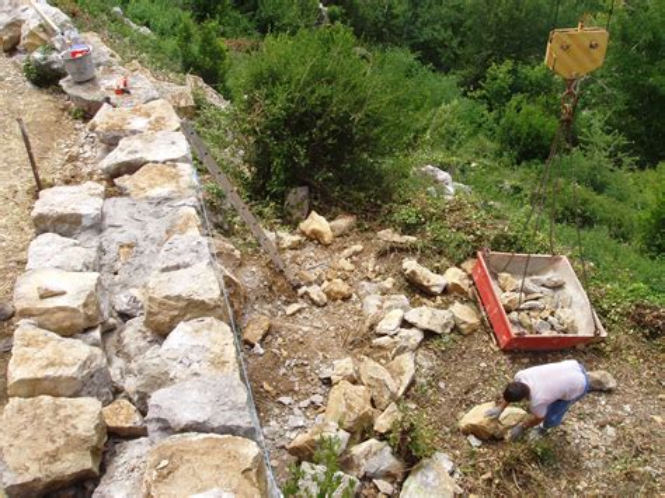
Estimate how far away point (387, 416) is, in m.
3.729
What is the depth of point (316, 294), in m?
4.762
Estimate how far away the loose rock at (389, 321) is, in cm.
450.4
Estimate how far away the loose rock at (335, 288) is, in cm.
483.2
